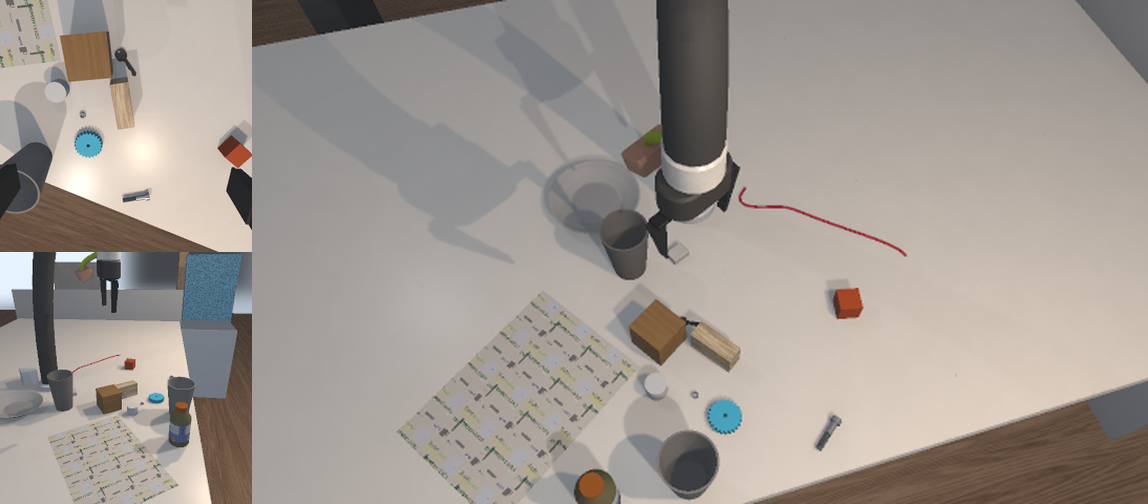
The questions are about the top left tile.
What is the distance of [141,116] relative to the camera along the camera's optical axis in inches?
15.87

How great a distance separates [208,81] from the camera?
380 mm

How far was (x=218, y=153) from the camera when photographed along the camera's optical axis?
43.3 cm

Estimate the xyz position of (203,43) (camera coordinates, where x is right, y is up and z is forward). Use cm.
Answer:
(12.4, 13.2, 35.6)

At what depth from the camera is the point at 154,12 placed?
1.112ft

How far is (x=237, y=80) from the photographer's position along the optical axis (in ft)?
1.245

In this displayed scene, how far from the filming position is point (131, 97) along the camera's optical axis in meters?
0.389

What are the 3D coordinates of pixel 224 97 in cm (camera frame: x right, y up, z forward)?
(17.1, 5.1, 39.0)

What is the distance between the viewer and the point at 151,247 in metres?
1.536

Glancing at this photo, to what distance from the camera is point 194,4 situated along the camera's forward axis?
1.101 feet

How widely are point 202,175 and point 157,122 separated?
0.487ft

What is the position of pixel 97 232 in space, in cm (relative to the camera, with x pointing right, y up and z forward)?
(-18.5, -68.9, 147.8)

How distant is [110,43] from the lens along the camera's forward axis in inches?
14.00
